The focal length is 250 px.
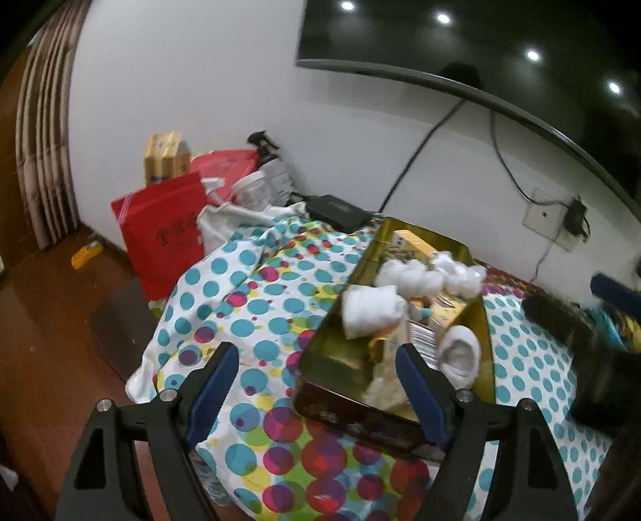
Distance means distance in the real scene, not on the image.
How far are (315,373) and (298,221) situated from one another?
0.303 metres

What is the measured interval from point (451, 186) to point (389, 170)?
0.131 meters

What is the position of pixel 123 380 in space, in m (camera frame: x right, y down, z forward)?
(-0.311, 0.169, 0.279)

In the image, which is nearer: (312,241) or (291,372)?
(291,372)

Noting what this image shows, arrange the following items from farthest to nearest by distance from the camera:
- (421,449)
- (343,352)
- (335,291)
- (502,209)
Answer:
(502,209)
(335,291)
(343,352)
(421,449)

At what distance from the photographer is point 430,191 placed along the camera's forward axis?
0.437 meters

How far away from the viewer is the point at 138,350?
331 millimetres

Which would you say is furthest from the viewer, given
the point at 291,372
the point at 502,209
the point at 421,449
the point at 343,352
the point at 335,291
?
the point at 502,209

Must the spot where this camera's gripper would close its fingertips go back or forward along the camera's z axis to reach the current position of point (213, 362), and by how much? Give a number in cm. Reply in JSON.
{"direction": "back", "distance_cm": 4.2}

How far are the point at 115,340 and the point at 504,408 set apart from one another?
52.2 centimetres

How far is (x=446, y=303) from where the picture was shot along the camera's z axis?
252 millimetres

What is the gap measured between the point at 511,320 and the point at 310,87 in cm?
58.6

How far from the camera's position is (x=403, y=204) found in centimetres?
47.6

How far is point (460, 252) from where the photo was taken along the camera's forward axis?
361 millimetres

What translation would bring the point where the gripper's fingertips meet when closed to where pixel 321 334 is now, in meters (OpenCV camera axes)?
(0.005, 0.014, 0.068)

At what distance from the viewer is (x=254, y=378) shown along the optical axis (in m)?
0.193

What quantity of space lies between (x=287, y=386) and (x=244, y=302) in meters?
0.112

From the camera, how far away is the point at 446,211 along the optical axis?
442 mm

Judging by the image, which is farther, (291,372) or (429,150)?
(429,150)

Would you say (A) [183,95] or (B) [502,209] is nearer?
(B) [502,209]

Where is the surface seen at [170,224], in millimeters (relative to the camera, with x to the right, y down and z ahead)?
(-207, -73, 301)

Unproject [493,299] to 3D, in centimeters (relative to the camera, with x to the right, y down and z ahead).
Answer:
(30.1, 4.0, 33.8)

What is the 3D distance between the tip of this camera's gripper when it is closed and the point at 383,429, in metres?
0.082

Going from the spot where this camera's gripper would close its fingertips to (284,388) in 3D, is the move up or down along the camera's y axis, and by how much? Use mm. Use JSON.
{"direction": "down", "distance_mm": 60}

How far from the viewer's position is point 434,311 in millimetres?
240

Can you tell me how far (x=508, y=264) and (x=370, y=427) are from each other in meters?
0.503

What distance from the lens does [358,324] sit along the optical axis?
0.212 meters
